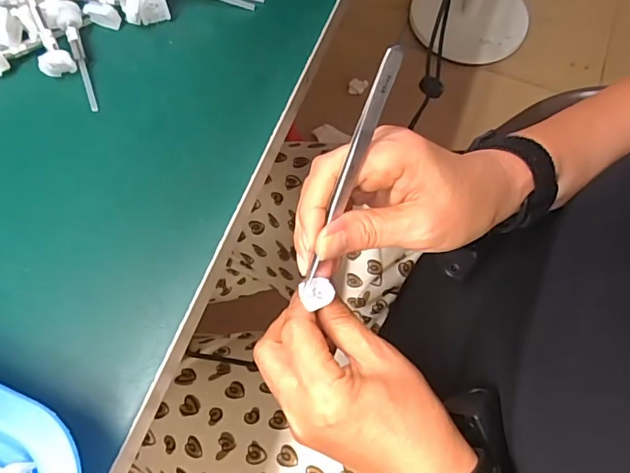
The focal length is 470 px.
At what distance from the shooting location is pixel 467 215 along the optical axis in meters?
0.255

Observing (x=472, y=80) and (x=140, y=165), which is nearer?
(x=140, y=165)

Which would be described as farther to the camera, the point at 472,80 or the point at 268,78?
the point at 472,80

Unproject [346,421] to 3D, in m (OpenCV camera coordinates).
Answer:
(0.016, 0.090, 0.231)

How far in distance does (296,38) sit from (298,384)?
197 millimetres

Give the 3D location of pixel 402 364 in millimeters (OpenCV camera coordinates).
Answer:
(47, 70, 257)

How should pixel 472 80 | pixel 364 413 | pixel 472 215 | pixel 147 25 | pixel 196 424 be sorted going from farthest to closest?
pixel 472 80 → pixel 196 424 → pixel 147 25 → pixel 472 215 → pixel 364 413

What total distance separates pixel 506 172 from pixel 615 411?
133mm

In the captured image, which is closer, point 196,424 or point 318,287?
point 318,287

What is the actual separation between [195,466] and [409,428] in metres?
0.250

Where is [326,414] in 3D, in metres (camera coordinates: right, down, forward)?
(0.005, 0.086, 0.228)

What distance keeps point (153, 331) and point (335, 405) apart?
0.093 meters

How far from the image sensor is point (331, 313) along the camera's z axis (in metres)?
0.274

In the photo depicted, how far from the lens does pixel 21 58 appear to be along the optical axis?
0.894ft

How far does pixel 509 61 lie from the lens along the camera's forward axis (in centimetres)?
114.2

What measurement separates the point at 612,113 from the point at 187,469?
0.431 m

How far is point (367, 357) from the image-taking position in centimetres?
25.7

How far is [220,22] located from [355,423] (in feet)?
0.789

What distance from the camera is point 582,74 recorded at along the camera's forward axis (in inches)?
46.25

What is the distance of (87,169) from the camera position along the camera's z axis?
0.823ft

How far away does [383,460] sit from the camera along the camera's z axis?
9.35 inches

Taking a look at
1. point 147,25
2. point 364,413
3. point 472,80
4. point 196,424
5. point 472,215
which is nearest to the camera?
point 364,413

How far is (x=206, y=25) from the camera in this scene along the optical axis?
0.288m
